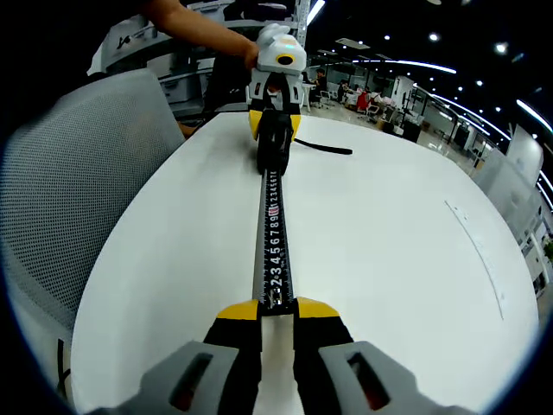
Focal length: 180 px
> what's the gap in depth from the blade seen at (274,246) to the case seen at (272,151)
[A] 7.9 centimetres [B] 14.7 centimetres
A
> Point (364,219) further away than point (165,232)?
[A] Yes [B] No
A
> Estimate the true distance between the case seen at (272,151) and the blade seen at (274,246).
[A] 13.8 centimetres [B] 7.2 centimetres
A
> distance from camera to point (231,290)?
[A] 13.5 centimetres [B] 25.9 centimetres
A
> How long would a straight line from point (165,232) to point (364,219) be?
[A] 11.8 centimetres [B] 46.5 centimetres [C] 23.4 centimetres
C
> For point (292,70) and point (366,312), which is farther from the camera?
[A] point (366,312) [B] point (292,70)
B
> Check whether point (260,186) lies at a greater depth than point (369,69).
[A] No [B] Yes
A
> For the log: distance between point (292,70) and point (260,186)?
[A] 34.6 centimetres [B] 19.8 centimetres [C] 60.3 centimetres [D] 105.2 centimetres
B
